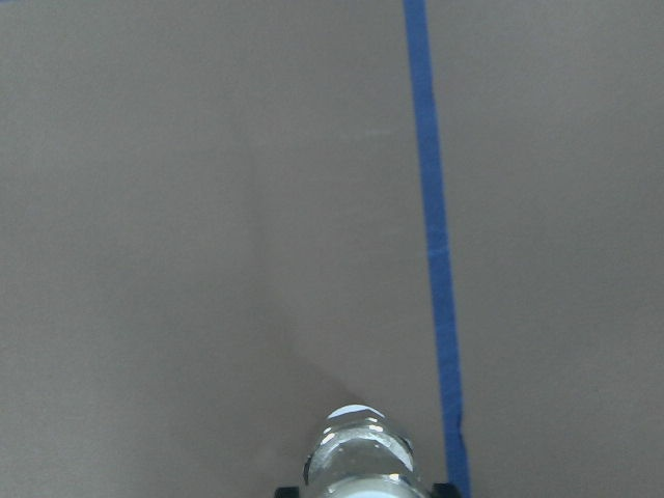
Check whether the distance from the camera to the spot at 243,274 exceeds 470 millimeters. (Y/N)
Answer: N
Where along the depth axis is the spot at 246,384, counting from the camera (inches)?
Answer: roughly 8.7 inches
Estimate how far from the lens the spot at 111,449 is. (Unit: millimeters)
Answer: roughly 219 millimeters
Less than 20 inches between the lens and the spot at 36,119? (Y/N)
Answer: Y
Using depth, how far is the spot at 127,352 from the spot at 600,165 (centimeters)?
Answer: roughly 23.4 centimeters
